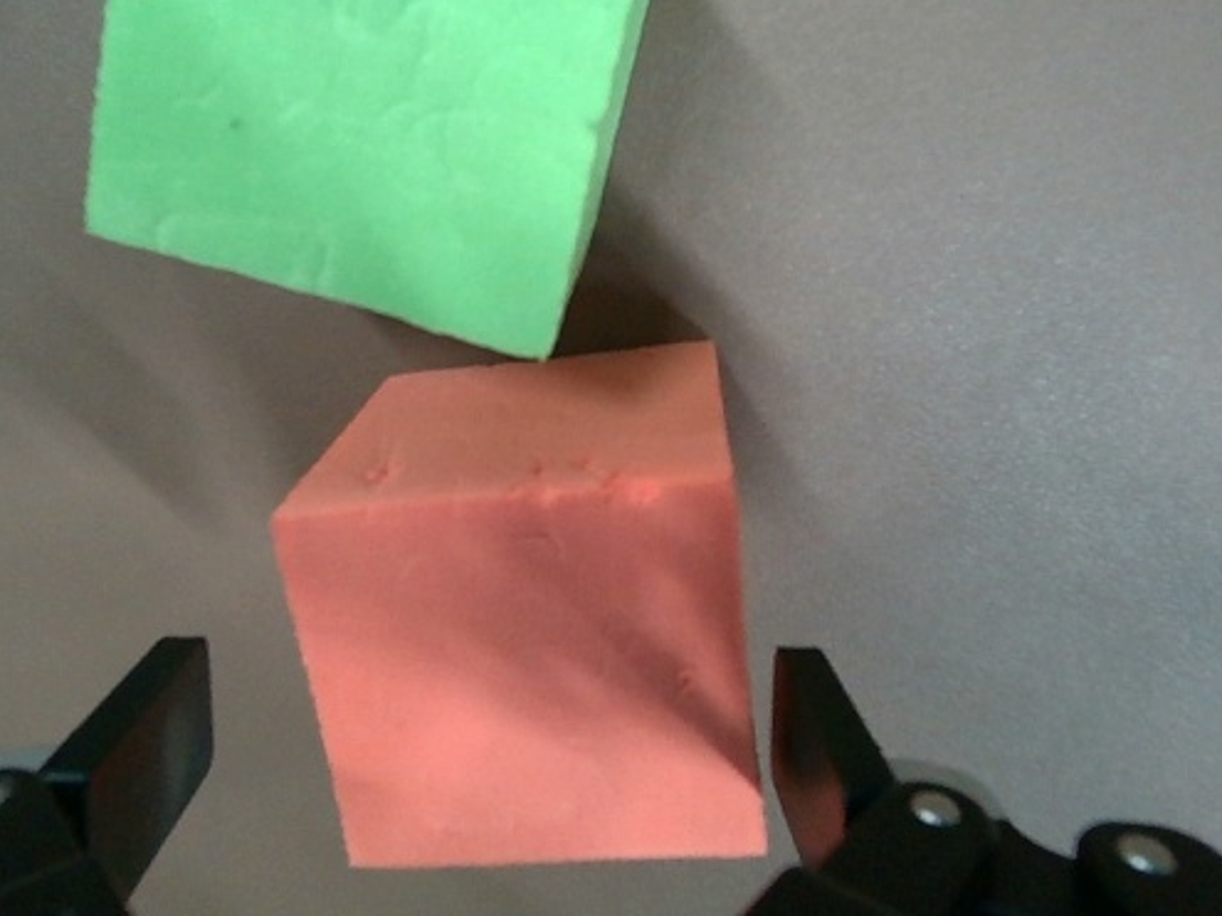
the orange block at pixel (509,544) width:
0.059 meters.
